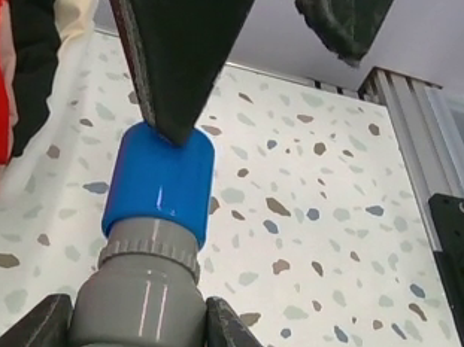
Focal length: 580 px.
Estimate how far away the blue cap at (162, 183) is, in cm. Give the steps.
Actual size: about 2.6 cm
Edges: (112, 177), (211, 189)
Size in pixels = sqrt((211 - 112)^2 + (189 - 177)^2) = 100 px
Distance = focal length * actual size / size in pixels = 580 * 2.6 / 100 = 15.1 cm
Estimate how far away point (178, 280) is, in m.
0.134
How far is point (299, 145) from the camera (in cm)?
59.6
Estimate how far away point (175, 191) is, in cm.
14.6
